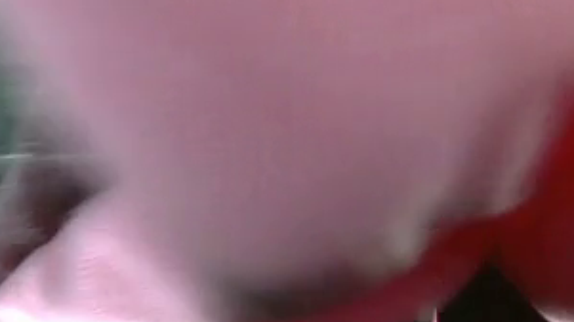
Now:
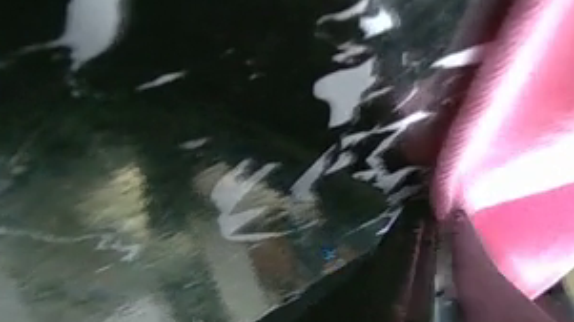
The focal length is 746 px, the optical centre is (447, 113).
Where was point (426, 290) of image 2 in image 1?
on the gripper
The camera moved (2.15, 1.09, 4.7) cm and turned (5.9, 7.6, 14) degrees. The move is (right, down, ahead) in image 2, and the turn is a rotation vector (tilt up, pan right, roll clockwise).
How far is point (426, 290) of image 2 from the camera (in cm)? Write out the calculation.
Same point in image 1: it moves with the camera, so can't triangulate
Depth by eye ≈ 9.9 cm
